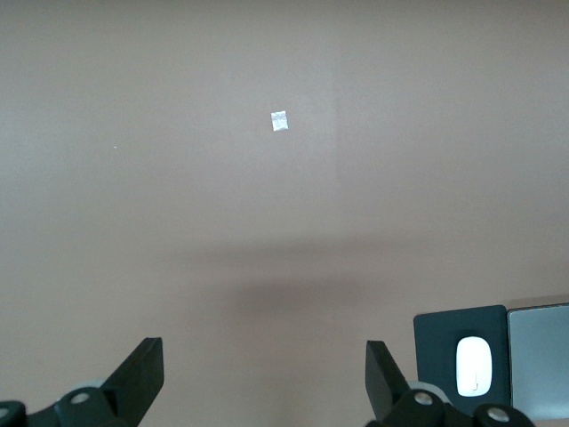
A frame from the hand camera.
From the viewpoint of this photo, the surface at (323, 21) is 54.3cm away.
The straight-line distance between the small white scrap @ (278, 121) and the surface at (477, 344) is 51.4cm.
The surface at (156, 203) and the surface at (175, 336) are 24.3cm apart.
Seen from the camera, the surface at (263, 51) lies at a depth of 55.2cm.
